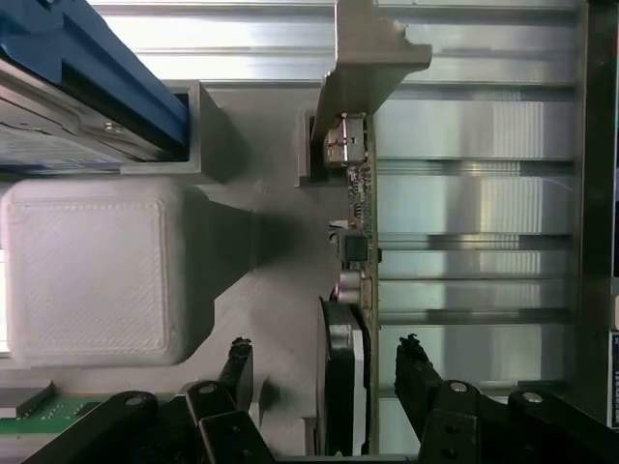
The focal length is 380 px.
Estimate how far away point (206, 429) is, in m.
0.08
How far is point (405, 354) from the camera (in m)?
0.14
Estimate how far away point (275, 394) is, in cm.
19.7
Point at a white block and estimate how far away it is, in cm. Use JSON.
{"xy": [108, 289], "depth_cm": 5.4}
